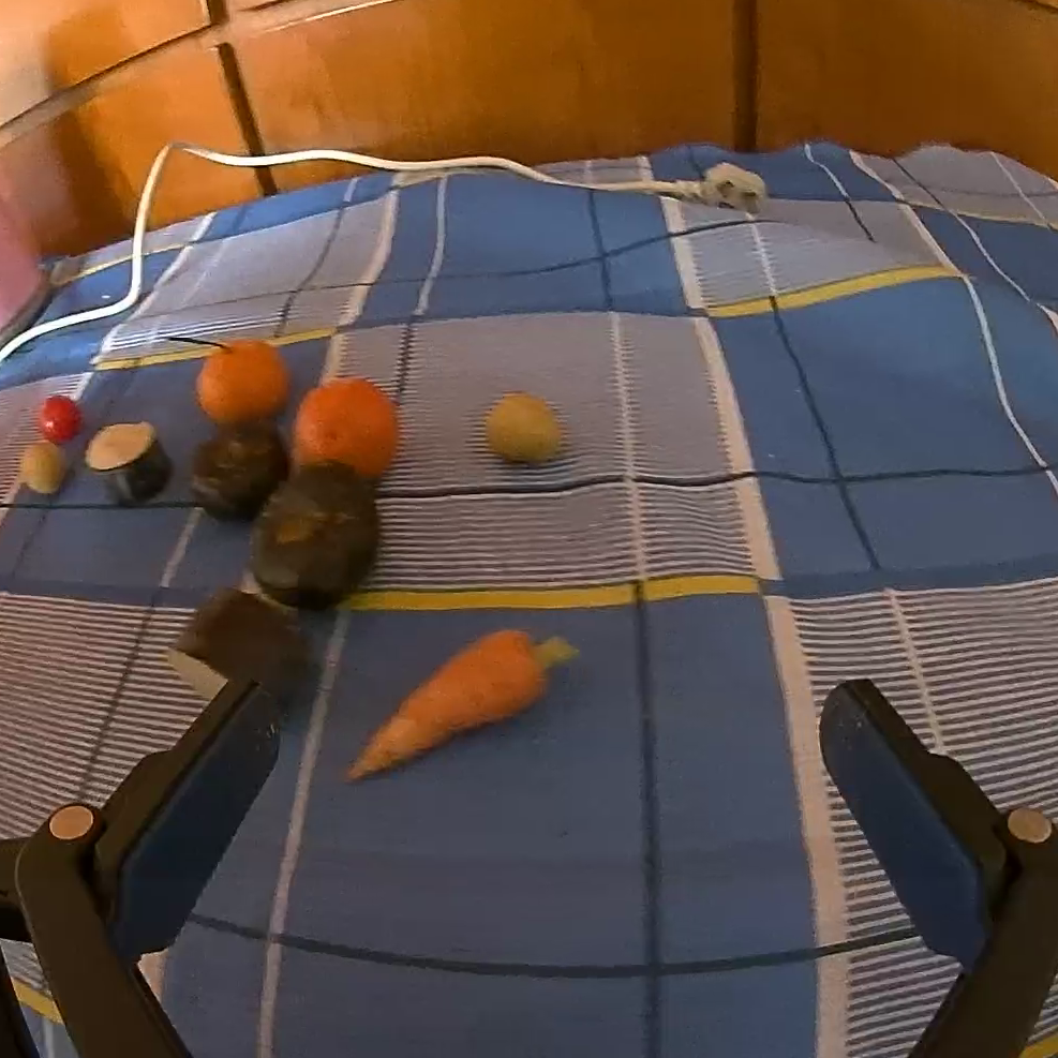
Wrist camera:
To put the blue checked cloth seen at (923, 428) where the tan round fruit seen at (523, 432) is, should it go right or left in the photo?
left
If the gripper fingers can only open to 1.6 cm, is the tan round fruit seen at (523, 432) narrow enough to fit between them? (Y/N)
N
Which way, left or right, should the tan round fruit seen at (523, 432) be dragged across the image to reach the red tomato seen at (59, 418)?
left
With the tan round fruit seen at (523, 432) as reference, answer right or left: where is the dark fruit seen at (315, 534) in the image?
left
